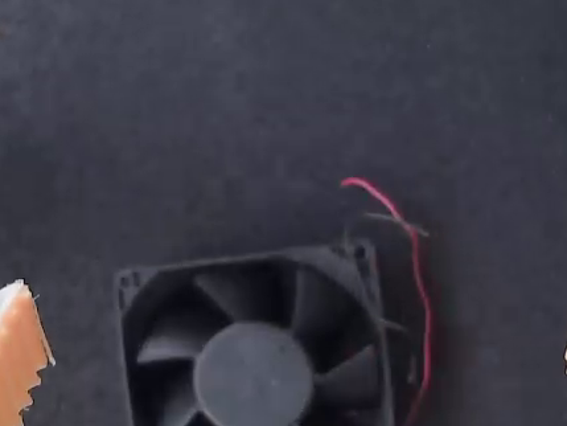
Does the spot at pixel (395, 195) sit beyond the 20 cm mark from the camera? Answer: Yes.
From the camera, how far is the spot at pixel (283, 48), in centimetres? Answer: 31.5 cm.
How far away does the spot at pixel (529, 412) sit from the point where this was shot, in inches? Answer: 10.8 in.
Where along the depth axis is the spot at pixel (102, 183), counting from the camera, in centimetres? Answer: 31.3 cm.
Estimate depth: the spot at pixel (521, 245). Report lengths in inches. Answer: 11.3 in.
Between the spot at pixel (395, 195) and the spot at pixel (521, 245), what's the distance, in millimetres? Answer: 57 mm.
